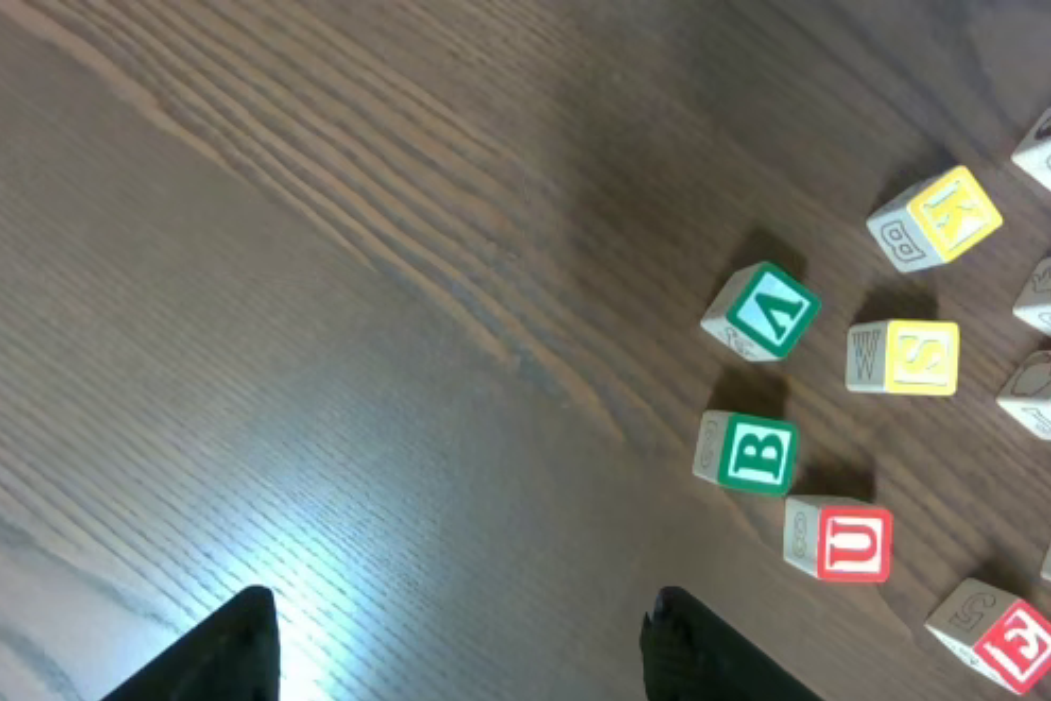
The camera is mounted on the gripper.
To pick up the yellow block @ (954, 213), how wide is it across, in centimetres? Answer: Best guess: 2.9 cm.
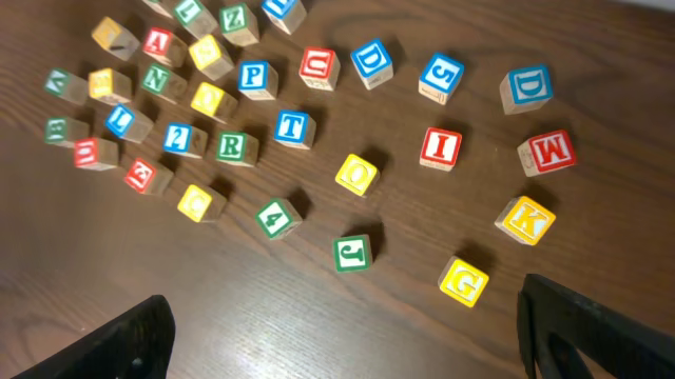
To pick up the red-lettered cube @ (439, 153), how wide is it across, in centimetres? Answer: Best guess: 3.0 cm.
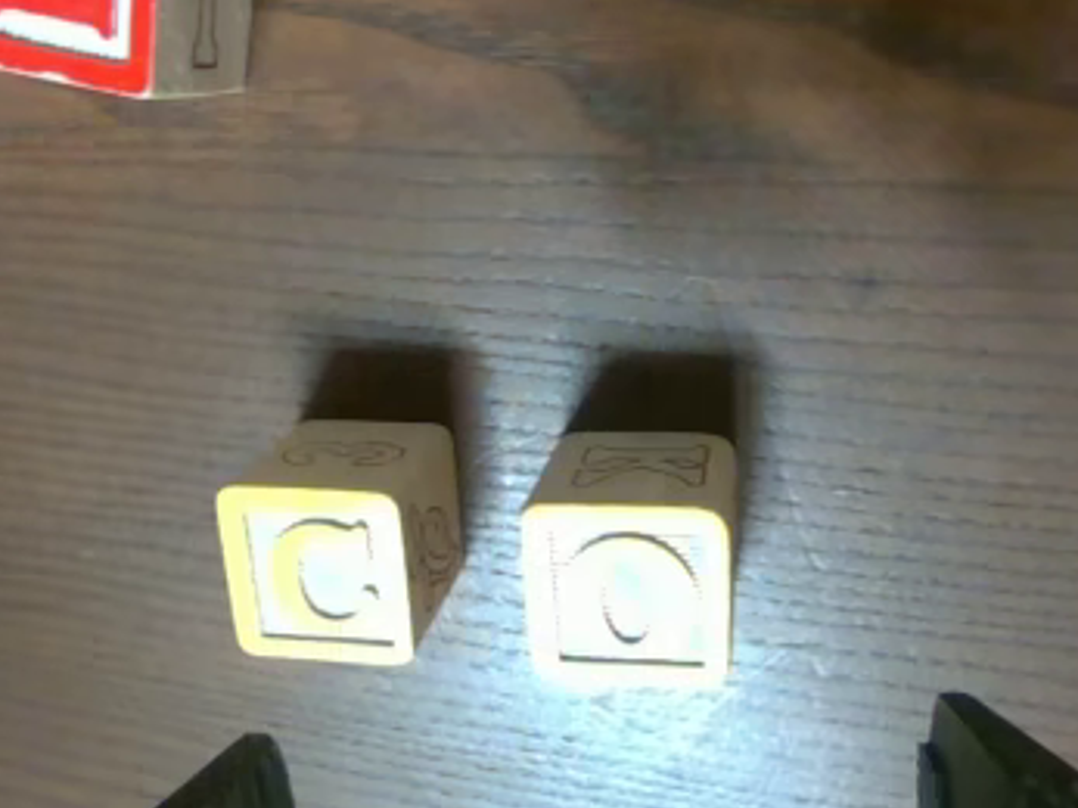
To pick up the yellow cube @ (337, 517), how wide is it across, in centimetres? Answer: Best guess: 3.9 cm.
